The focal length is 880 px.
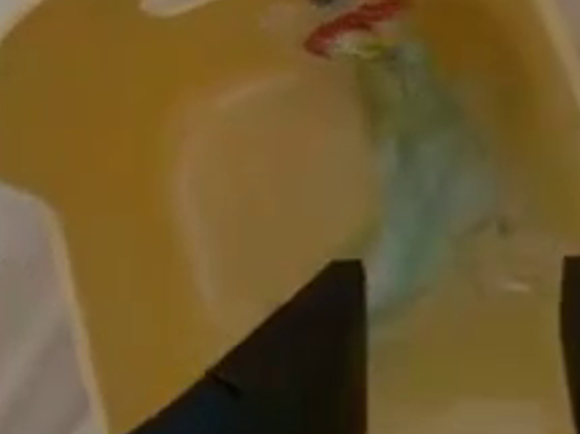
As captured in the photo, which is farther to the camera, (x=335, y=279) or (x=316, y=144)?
(x=316, y=144)

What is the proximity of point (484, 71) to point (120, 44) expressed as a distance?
7.3 cm

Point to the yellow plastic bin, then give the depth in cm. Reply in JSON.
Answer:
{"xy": [84, 141], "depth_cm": 18.2}

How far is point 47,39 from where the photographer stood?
0.159m

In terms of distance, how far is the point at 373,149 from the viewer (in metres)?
0.191

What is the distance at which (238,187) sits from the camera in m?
0.203

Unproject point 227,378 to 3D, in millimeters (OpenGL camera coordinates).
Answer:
(-5, -14, -76)

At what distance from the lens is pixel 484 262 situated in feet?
0.598

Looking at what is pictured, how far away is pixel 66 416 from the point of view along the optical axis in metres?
0.220

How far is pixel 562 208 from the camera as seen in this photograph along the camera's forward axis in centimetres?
17.4

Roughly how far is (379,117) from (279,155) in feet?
0.082

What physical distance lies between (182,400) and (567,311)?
0.048 metres

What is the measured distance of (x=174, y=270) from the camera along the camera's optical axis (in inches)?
7.97

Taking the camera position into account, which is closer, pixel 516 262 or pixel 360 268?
pixel 360 268

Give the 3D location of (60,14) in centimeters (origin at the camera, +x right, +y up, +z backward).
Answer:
(-4.0, 3.6, -15.6)

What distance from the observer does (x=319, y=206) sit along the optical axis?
0.196m

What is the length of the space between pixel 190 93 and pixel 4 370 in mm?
86

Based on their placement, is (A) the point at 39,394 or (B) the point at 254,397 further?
(A) the point at 39,394
